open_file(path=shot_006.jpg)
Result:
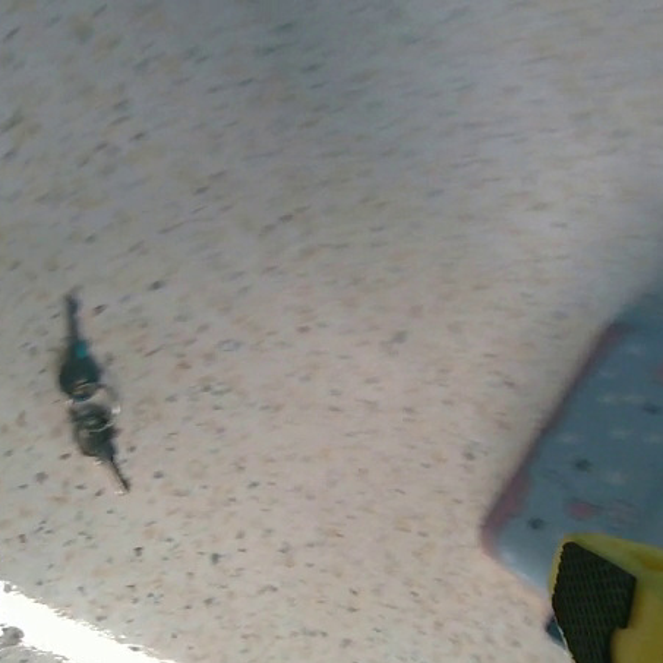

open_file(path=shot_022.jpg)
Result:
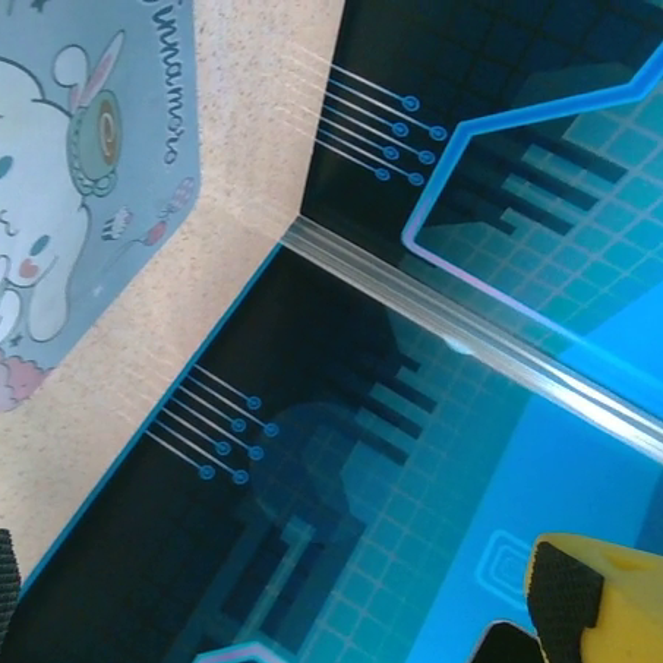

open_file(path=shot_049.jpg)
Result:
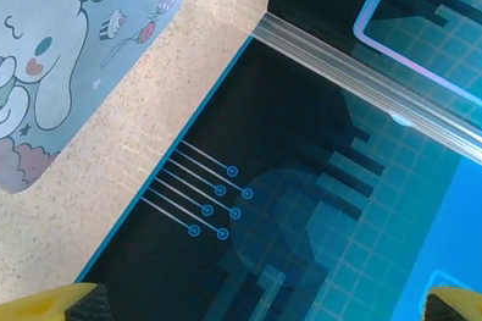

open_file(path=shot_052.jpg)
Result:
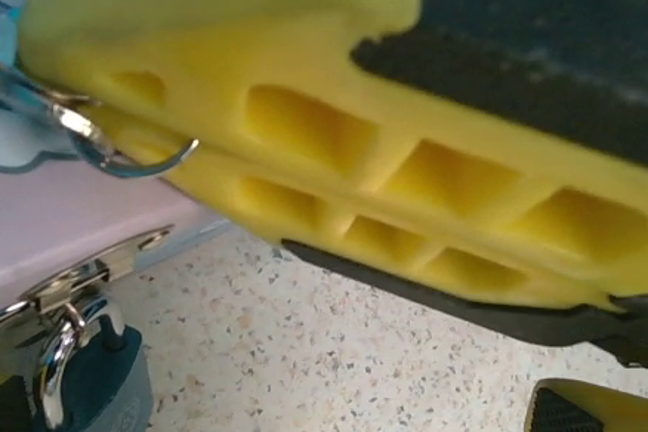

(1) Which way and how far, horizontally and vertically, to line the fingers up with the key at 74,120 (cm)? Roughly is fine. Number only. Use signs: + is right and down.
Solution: (-2, -5)
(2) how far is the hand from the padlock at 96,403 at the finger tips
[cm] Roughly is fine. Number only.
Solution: 3
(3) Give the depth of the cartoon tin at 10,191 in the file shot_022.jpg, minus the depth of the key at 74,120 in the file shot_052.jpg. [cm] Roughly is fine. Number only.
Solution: 10
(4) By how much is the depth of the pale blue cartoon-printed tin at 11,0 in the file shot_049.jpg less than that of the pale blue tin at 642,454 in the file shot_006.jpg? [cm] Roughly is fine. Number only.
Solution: 8
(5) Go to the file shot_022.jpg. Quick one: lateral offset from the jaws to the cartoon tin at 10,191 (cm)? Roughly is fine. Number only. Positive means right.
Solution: -7
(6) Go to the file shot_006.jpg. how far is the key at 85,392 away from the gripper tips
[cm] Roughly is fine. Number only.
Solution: 10
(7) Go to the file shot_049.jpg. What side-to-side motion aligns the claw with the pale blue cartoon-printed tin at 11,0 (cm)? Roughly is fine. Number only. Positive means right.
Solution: -7
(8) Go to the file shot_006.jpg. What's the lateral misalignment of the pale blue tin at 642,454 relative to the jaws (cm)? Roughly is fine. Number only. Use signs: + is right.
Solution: 14
